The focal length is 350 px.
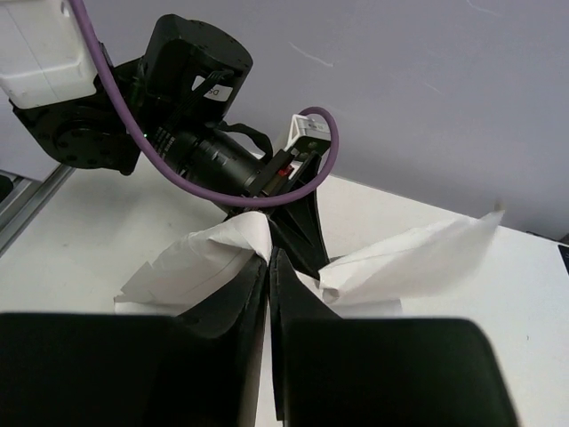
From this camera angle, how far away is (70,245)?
0.36 m

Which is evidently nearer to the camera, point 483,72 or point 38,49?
point 38,49

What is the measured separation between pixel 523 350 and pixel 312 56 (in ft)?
1.39

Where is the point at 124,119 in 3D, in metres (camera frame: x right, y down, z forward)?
(-0.101, -0.063, 0.219)

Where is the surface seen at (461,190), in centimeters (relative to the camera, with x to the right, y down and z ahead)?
(27.2, -4.3, 53.3)

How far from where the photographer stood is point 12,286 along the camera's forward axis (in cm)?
32.2

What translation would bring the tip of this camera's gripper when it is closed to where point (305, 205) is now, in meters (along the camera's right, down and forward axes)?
(0.023, -0.028, 0.136)

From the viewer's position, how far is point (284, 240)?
10.33 inches

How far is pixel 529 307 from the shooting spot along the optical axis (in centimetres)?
42.9

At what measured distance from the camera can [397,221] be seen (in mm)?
473

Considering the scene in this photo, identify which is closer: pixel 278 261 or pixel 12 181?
pixel 278 261

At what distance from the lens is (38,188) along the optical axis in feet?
1.28

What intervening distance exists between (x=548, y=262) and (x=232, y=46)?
50.6 centimetres

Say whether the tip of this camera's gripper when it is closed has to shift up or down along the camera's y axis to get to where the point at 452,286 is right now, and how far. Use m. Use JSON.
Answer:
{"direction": "down", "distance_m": 0.066}

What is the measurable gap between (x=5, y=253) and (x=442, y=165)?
54.5cm

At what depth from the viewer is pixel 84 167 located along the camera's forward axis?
0.26 meters

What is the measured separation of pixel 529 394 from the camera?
0.36 meters

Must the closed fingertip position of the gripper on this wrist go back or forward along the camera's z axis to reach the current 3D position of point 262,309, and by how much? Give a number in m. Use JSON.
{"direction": "back", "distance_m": 0.059}

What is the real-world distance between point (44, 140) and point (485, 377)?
28.7 cm

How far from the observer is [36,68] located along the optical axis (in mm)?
202

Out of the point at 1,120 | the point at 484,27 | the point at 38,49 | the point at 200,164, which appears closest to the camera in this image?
the point at 38,49

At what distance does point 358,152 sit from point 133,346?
1.681 feet

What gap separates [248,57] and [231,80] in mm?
29

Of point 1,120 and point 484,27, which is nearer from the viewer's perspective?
point 484,27

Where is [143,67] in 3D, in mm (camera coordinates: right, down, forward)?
(-101, -108, 247)

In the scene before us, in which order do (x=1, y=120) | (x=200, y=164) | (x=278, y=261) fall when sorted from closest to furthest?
(x=278, y=261)
(x=200, y=164)
(x=1, y=120)

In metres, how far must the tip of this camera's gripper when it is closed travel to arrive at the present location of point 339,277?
0.06
